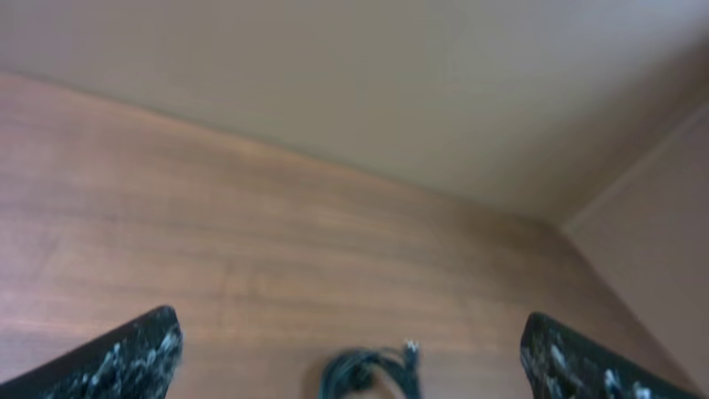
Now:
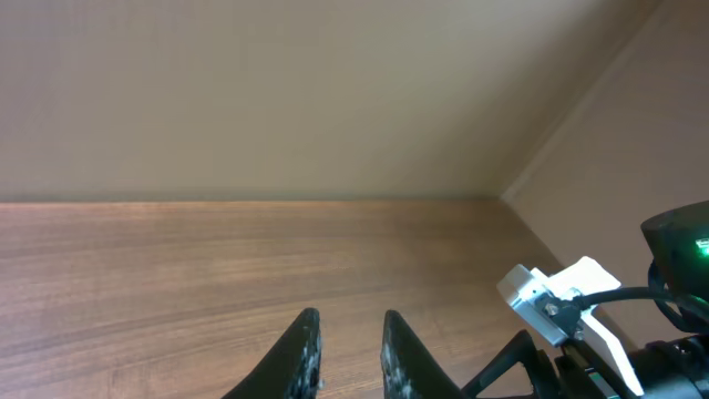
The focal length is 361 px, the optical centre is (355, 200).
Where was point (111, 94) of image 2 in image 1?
[261, 27]
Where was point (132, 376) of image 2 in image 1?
[238, 272]
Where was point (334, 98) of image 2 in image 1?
[441, 80]
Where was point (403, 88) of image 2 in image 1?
[503, 86]
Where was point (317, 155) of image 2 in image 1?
[408, 136]
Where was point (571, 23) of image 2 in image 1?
[666, 57]
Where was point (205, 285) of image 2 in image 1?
[300, 219]
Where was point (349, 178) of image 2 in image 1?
[428, 169]
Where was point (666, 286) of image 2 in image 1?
moved
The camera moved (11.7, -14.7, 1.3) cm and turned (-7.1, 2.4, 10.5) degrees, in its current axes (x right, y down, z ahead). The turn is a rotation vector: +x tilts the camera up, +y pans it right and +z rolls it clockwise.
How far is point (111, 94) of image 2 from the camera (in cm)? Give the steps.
In image 1: (261, 27)
Lens distortion: small
Corrected for the turn = (261, 27) rotated by (7.1, -2.4, -10.5) degrees = (201, -11)
Shift in y = -11 - 94 = -105 px
Pixels from centre = -11 - 200 = -211 px
Depth = (focal length * move down - pixels from centre * move ahead) / shift = (361 * (-14.7) - (-211) * 1.3) / (-105) = (-5306.7 - (-274.3)) / (-105) = -5032.4 / (-105) = 47.9 cm
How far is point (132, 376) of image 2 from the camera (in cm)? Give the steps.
In image 1: (238, 272)
Lens distortion: small
Corrected for the turn = (238, 272) rotated by (7.1, -2.4, -10.5) degrees = (235, 248)
Shift in y = 248 - 376 = -128 px
Pixels from centre = 248 - 200 = 48 px
Depth = (focal length * move down - pixels from centre * move ahead) / shift = (361 * (-14.7) - 48 * 1.3) / (-128) = (-5306.7 - 62.4) / (-128) = -5369.1 / (-128) = 41.9 cm
